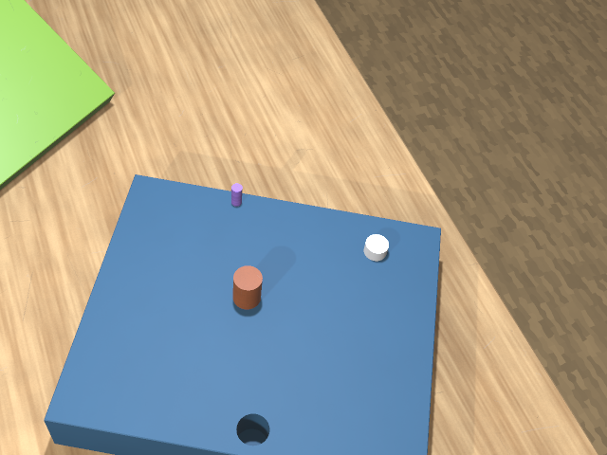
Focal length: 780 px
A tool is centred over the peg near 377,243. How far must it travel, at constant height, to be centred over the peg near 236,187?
approx. 3.8 inches

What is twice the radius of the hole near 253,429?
approx. 0.7 inches

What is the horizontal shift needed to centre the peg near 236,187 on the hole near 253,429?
approx. 6.2 inches

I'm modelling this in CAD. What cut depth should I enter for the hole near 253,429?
approx. 0.9 inches

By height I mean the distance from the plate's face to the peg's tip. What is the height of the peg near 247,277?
approx. 0.9 inches

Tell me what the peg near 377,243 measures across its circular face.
approx. 0.6 inches

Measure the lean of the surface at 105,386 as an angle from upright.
approx. 90°

